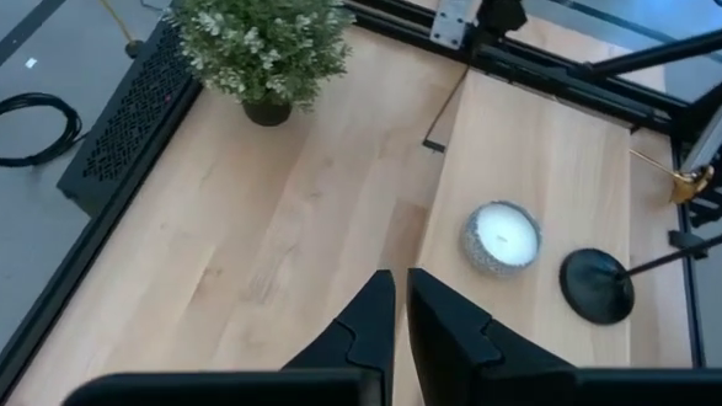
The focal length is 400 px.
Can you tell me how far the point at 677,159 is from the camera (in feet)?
2.122

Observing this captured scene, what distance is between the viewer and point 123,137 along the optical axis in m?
0.798

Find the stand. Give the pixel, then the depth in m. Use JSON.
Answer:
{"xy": [541, 147], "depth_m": 0.409}

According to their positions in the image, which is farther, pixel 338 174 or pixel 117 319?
pixel 338 174

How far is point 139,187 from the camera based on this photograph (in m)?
0.472

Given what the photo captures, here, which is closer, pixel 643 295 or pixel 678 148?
pixel 643 295

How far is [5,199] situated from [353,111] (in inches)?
51.91

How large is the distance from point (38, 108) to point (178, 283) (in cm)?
138.6

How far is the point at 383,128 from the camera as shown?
576mm

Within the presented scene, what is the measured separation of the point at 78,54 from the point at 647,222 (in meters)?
1.903

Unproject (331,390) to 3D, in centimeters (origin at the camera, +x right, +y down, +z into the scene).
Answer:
(-0.3, 1.7, 3.5)

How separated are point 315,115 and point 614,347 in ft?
1.442

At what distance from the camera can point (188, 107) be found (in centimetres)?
53.0

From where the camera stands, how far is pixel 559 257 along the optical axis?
1.176 feet

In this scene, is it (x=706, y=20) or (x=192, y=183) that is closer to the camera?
(x=192, y=183)

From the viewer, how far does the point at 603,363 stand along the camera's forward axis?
1.060 ft

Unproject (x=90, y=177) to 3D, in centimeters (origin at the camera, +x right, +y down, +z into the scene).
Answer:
(-51.6, -4.8, 75.0)

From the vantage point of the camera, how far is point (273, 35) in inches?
14.92
